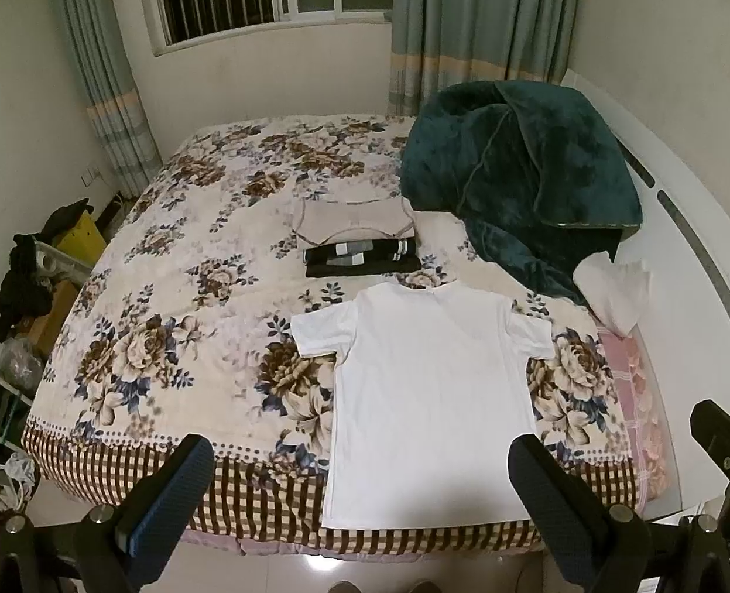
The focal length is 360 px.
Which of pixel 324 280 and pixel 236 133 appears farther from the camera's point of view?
pixel 236 133

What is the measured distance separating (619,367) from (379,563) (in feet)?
3.179

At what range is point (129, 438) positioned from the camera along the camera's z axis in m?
0.697

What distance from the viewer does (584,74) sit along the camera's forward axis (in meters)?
1.275

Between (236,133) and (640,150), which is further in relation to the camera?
(236,133)

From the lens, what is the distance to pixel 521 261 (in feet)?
3.385

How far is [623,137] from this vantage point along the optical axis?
3.452 feet

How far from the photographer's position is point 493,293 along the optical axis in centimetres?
97.9

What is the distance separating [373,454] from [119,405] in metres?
0.677

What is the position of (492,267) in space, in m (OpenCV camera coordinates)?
(0.388, -0.094, 1.048)

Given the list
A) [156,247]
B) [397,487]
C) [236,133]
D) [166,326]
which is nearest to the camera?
[397,487]

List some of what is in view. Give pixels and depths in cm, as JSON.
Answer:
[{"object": "flowered bed", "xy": [170, 343], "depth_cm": 87.7}, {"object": "dark green blanket", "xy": [521, 180], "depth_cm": 109.2}, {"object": "white T-shirt", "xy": [428, 396], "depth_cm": 78.7}, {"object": "white cloth", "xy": [615, 291], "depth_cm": 92.7}, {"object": "folded black garment", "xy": [360, 259], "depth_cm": 100.4}]

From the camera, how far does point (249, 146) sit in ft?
5.133

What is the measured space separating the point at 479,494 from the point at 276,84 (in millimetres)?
2194

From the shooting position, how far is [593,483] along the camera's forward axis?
633 mm

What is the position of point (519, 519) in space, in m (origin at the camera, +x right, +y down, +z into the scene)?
(0.335, 0.466, 0.602)

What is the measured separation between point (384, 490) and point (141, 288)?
95.8 centimetres

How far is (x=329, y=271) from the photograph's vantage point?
102.2 cm
